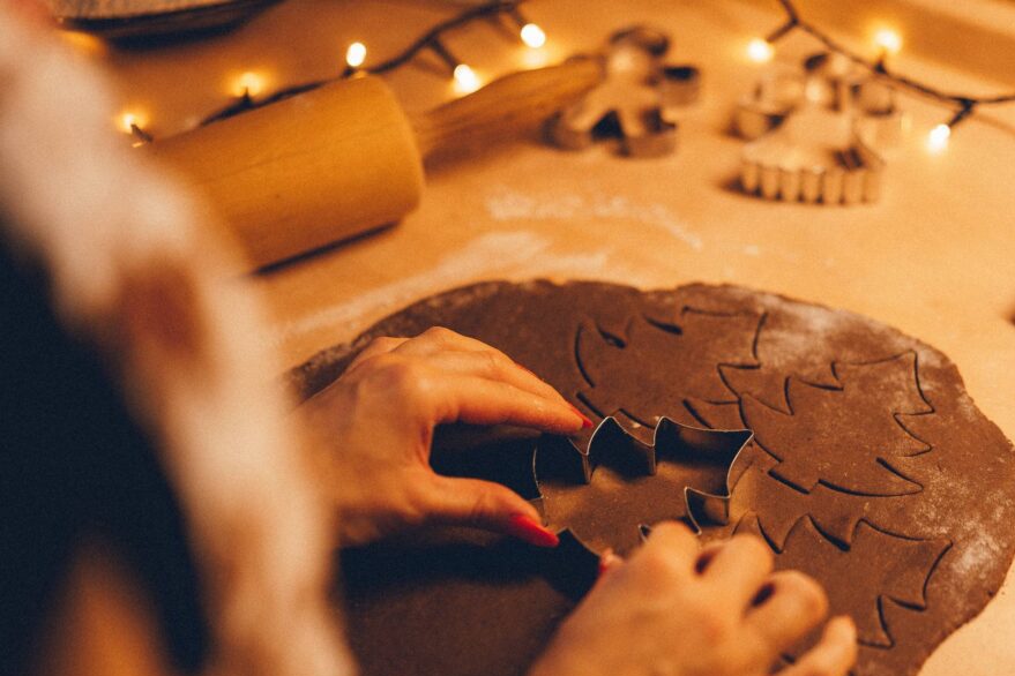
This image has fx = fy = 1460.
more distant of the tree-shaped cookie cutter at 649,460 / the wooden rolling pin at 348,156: The wooden rolling pin.
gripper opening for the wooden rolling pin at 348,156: 67 millimetres.
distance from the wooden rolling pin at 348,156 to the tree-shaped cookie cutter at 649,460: 211 millimetres.
